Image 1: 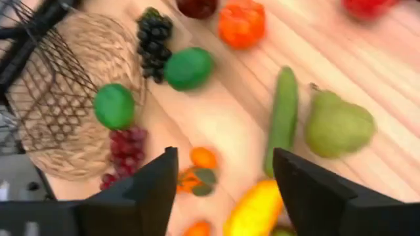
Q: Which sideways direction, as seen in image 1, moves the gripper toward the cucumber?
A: right
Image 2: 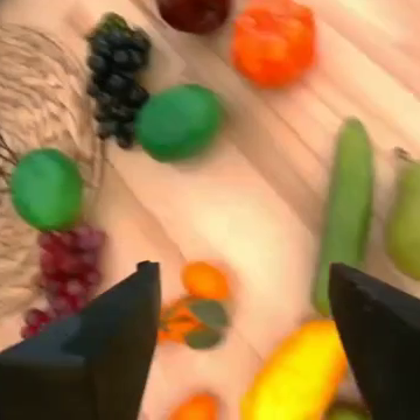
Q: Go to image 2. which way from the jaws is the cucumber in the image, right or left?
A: right
